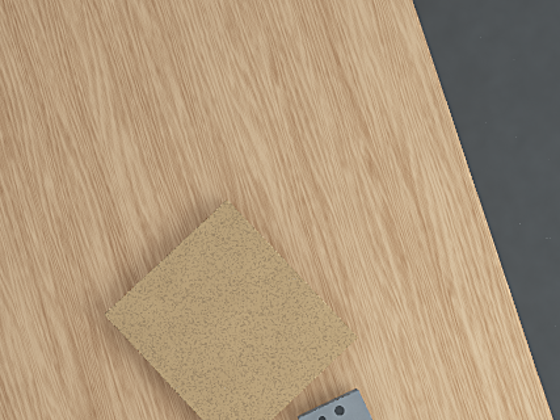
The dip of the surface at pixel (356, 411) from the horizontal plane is 0 deg.
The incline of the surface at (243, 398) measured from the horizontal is 0 deg.
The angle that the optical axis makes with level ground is 80 deg.
